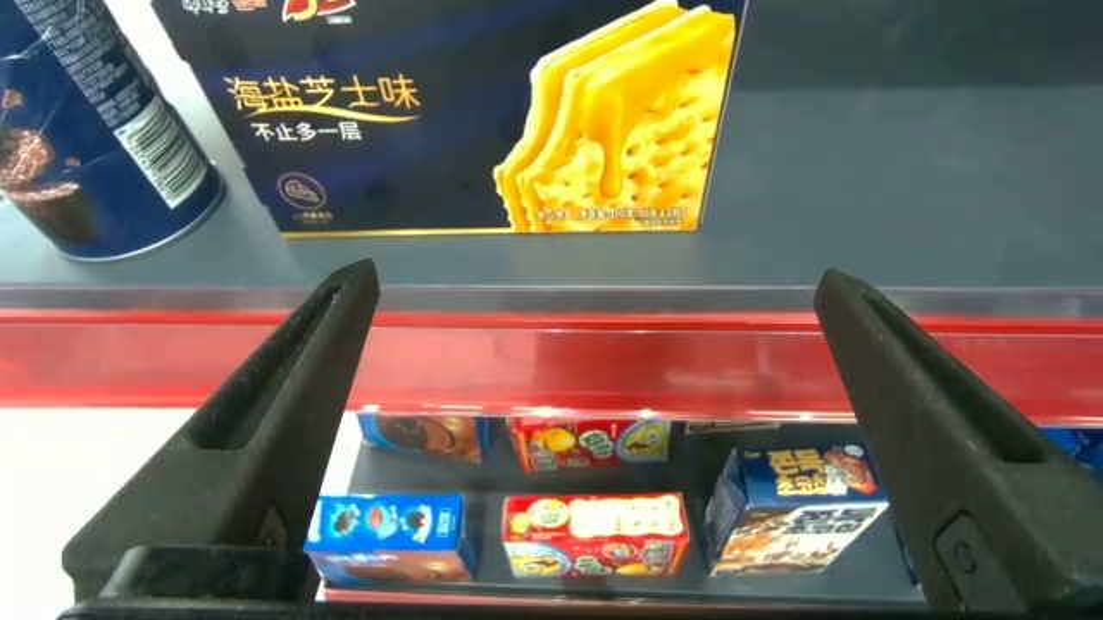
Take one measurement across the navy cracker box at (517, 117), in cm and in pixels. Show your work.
Physical span ≈ 16.6 cm
Edges: (219, 117), (721, 117)
Span in pixels = 721 - 219 = 502 px
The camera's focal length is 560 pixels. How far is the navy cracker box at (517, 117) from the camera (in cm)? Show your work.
Distance from the camera = focal length · physical span / span in pixels = 560 · 16.6 / 502 = 18.5 cm
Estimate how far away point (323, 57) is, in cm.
16.7
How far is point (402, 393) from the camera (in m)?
0.223
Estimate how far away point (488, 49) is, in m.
0.158
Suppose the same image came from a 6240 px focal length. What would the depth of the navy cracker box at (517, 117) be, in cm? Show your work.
Distance from the camera = focal length · physical span / span in pixels = 6240 · 16.6 / 502 = 206.3 cm
